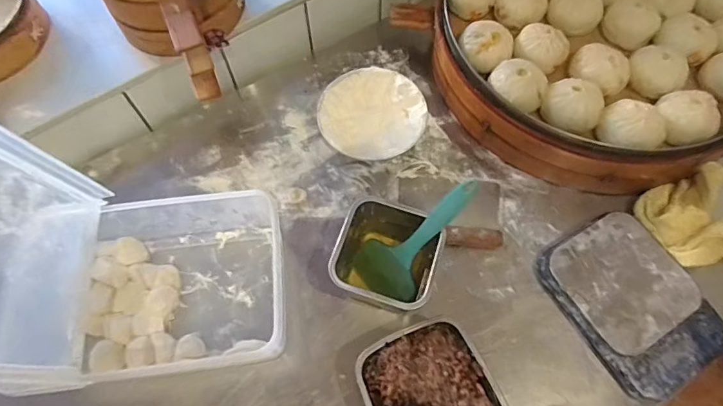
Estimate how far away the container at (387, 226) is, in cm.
58.9
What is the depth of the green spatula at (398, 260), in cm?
57.0
